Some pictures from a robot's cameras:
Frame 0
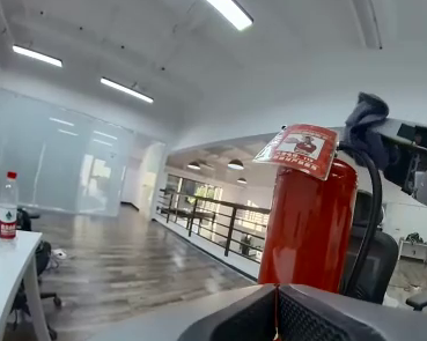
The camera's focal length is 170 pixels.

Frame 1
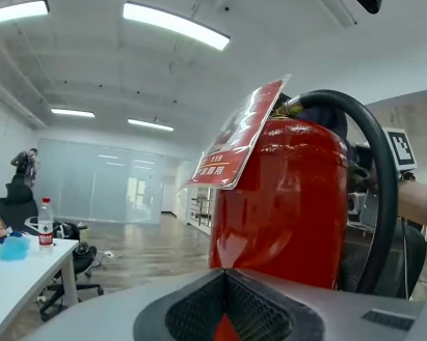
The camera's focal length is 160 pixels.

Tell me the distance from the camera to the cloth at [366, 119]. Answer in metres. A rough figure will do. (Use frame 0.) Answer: About 0.2 m
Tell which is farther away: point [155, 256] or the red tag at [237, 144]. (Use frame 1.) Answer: Point [155, 256]
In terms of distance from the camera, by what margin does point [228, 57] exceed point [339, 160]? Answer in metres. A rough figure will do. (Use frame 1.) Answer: About 2.8 m
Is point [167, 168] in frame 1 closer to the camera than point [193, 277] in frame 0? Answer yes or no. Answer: No
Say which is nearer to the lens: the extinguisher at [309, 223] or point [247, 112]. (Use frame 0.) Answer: The extinguisher at [309, 223]
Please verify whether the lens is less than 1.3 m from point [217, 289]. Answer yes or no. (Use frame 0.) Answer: No
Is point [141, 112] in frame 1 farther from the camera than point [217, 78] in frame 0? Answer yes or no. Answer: Yes
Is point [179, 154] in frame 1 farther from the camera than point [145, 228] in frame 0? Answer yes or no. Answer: Yes
